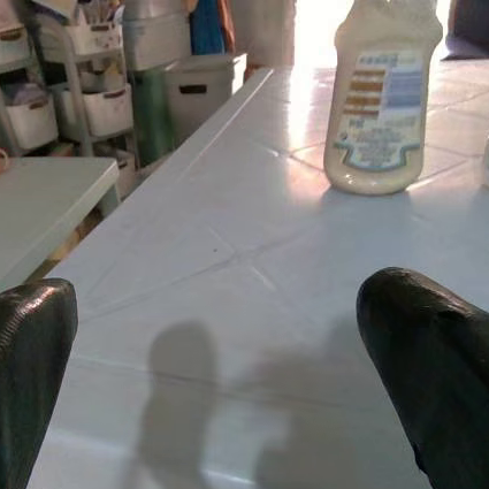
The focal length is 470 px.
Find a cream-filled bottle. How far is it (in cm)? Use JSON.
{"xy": [382, 97], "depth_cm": 26.9}
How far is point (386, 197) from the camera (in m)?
0.302
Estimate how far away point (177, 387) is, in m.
0.175
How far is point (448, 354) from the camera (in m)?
0.069
